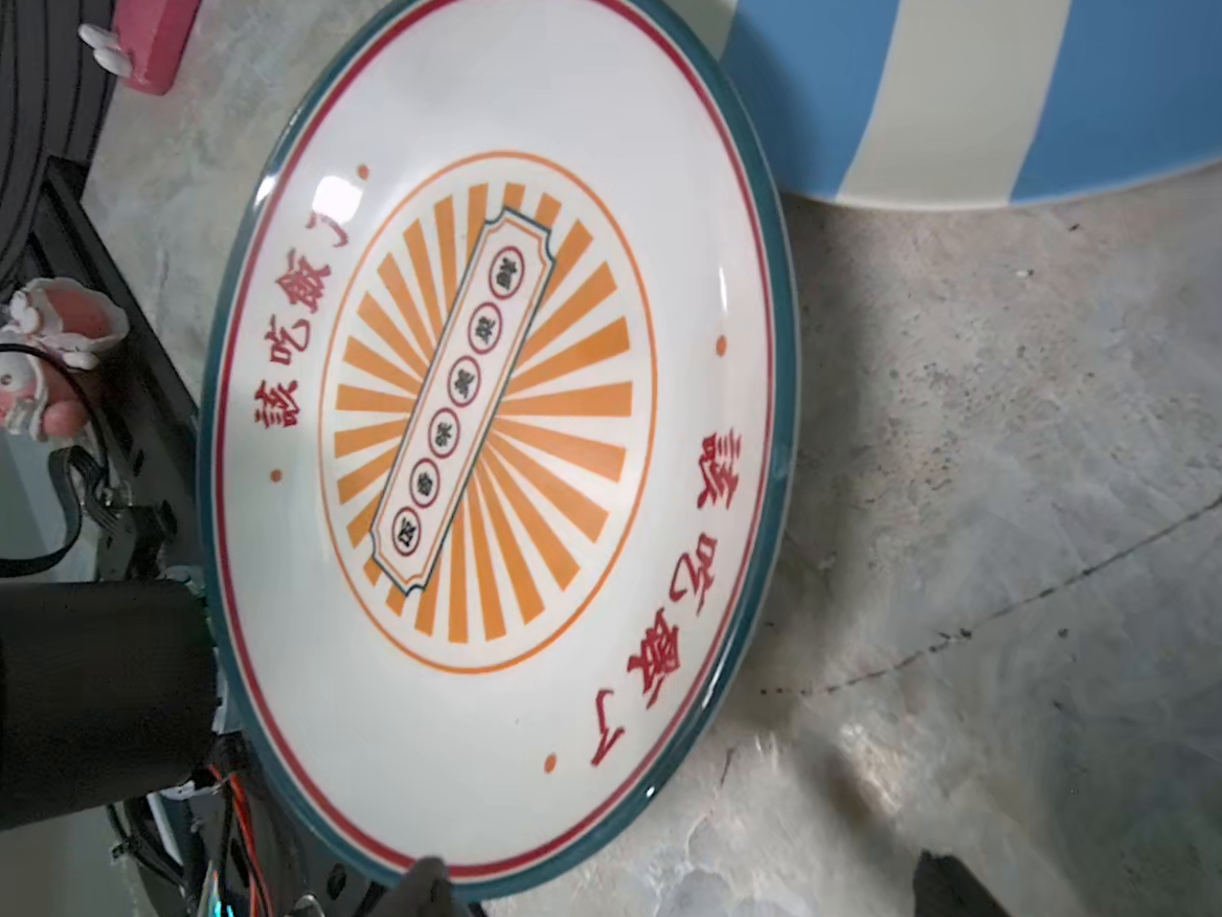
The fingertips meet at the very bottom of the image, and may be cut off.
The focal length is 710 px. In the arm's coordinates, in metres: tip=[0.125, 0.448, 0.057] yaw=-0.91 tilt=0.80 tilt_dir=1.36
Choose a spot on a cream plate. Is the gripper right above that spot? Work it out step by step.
Cream plate: pixel (495, 465)
Going straight down, the gripper lands at: (810, 805)
Error right in the image ≈ -0.078 m
Error up in the image ≈ 0.066 m
Image right, in the arm's axes = (cos(yaw), sin(yaw)) = (cos(-0.91), sin(-0.91)) = (0.614, -0.790)
Image up, in the arm's axes = (-sin(yaw), cos(yaw)) = (0.790, 0.614)
Move = error right * image right + error up * image up = -0.078 * (0.614, -0.790) + 0.066 * (0.790, 0.614) = (0.004, 0.102) m
Goal = tip + move = (0.125, 0.448) + (0.004, 0.102) = (0.129, 0.550) m
Length of the move = sqrt(0.004^2 + 0.102^2) = 0.102 m
Lined up (within 0.02 m)? 0.102 >= 0.02, so no
